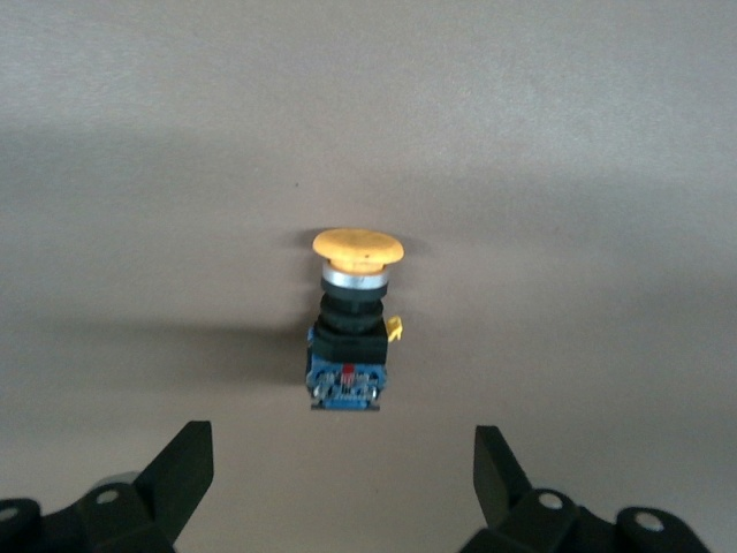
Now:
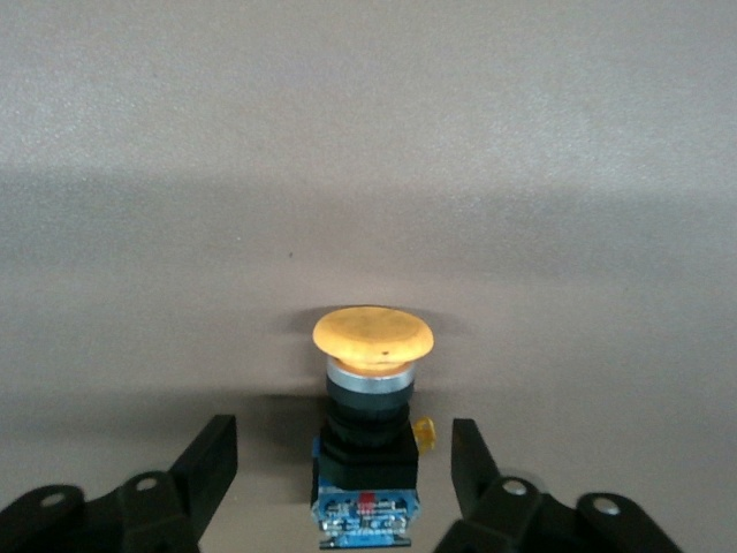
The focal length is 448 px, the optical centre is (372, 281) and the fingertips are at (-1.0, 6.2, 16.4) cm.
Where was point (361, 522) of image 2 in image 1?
[342, 389]
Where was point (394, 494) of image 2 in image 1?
[369, 369]
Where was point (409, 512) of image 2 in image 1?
[379, 383]
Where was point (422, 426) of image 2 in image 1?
[392, 323]
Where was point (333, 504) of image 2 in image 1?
[322, 373]
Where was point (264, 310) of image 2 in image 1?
[271, 229]
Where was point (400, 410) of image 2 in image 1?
[376, 305]
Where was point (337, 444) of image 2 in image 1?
[327, 328]
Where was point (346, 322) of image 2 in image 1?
[338, 236]
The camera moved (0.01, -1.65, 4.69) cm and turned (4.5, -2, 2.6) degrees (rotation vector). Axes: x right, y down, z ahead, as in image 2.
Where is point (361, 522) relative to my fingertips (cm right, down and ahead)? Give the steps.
Match in image 1: (342, 389)
Lens distortion: small
Without the rotation = (342, 389) rotated by (-4.5, 2, -2.6) degrees = (363, 428)
Shift in y = 428 - 522 = -94 px
Pixels from centre = 428 - 281 = 147 px
Depth = (focal length × move down - pixels from centre × move ahead) / shift = (448 × (-1.65) - 147 × 4.69) / (-94) = (-739.2 - 689.43) / (-94) = -1428.63 / (-94) = 15.2 cm
Right of the camera = (x - centre x) × depth / focal length = (361 - 372) × 15.2 / 448 = -0.4 cm
Down from the camera = (y - centre y) × depth / focal length = (522 - 281) × 15.2 / 448 = 8.2 cm
From the fingertips = (right, down, depth) - fingertips = (-0.4, 8.2, 15.2) - (-1.0, 6.2, 16.4) = (0.6, 2.0, -1.2) cm
Between the fingers? no
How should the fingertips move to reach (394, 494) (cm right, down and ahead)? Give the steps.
Match in image 1: (369, 369)
Lens distortion: small
Without the rotation = (369, 369) rotated by (-4.5, 2, -2.6) degrees = (390, 406)
Shift in y = 406 - 494 = -88 px
Pixels from centre = 406 - 281 = 125 px
Depth = (focal length × move down - pixels from centre × move ahead) / shift = (448 × (-1.65) - 125 × 4.69) / (-88) = (-739.2 - 586.25) / (-88) = -1325.45 / (-88) = 15.1 cm
Right of the camera = (x - centre x) × depth / focal length = (394 - 372) × 15.1 / 448 = 0.7 cm
Down from the camera = (y - centre y) × depth / focal length = (494 - 281) × 15.1 / 448 = 7.2 cm
From the fingertips = (right, down, depth) - fingertips = (0.7, 7.2, 15.1) - (-1.0, 6.2, 16.4) = (1.7, 1.0, -1.3) cm
Between the fingers? yes
